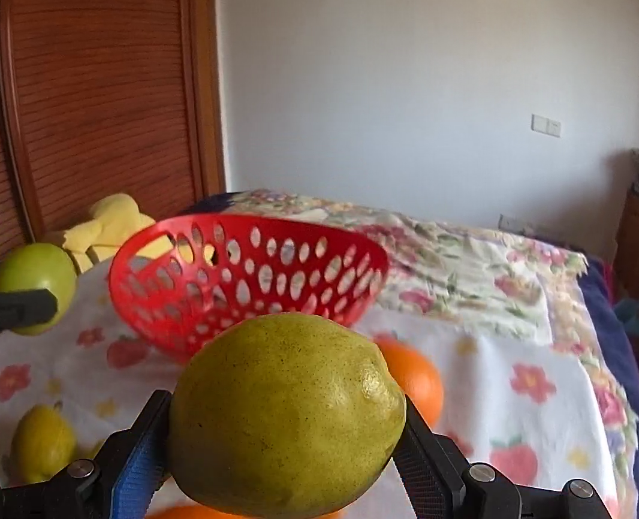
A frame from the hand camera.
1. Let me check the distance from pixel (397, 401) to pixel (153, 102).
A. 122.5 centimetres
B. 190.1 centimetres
A.
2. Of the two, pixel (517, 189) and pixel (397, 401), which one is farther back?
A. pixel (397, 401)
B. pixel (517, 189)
B.
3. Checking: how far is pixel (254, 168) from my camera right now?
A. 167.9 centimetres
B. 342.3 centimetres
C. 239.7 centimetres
C.
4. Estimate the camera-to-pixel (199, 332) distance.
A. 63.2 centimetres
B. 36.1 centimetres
B.
